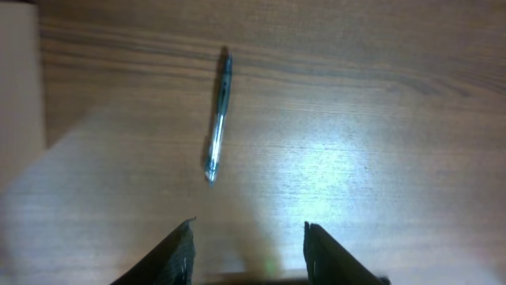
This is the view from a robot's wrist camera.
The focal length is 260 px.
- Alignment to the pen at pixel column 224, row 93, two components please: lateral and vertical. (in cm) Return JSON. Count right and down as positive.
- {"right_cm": -2.6, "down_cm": -1.2}
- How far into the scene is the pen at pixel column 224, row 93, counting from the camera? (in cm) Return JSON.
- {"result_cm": 24.3}
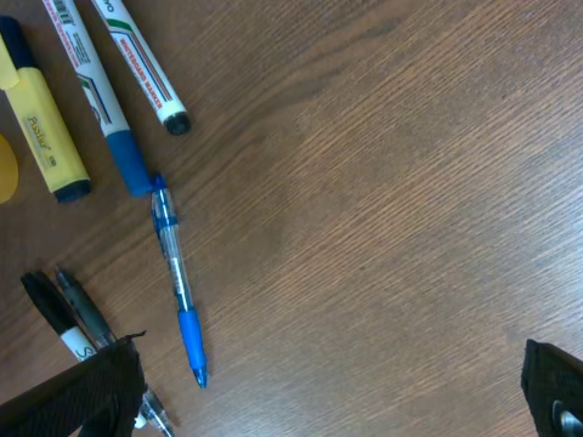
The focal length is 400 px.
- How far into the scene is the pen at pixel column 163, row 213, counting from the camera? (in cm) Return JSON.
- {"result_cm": 24.4}
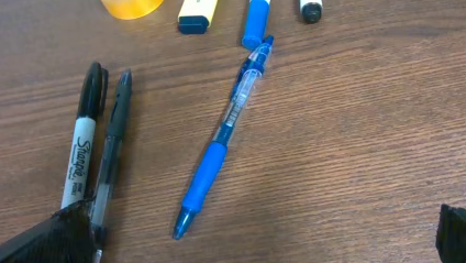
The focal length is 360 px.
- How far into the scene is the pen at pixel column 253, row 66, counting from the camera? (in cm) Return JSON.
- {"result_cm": 24.0}
